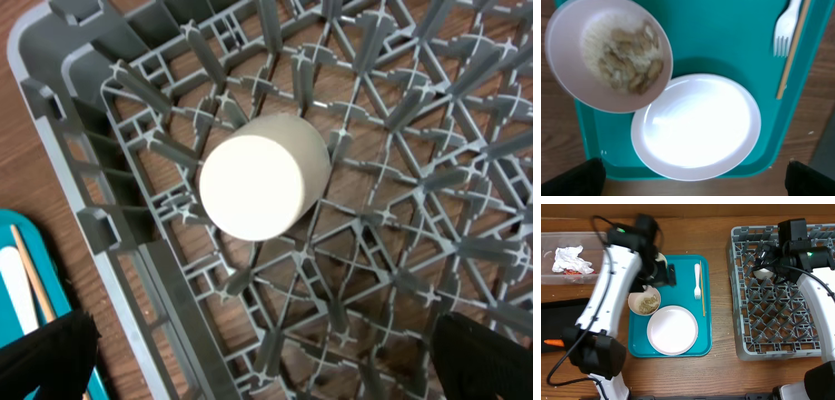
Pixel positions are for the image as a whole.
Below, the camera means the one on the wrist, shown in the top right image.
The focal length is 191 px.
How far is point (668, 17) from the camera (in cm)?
22.0
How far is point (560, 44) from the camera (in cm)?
18.8
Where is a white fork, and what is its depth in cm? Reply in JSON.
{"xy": [786, 27], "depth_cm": 23.5}
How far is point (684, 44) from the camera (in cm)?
23.5
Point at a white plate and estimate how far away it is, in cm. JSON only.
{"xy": [696, 121], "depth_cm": 28.5}
